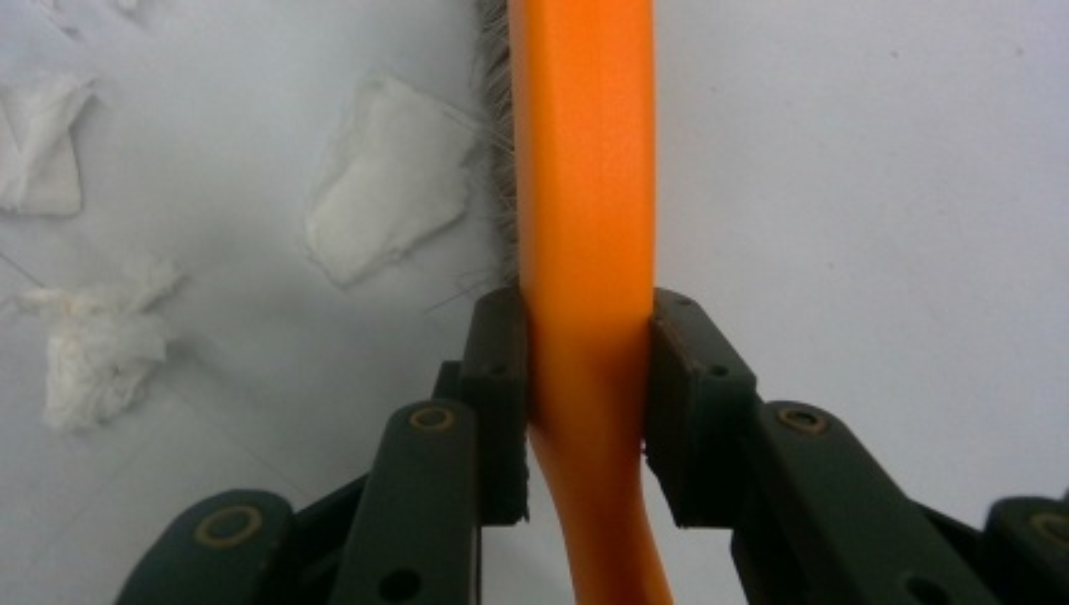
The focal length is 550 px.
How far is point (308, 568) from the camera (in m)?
0.062
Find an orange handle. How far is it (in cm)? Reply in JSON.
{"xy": [581, 39], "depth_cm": 8.3}
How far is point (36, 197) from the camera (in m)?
0.139
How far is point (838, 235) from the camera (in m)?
0.180
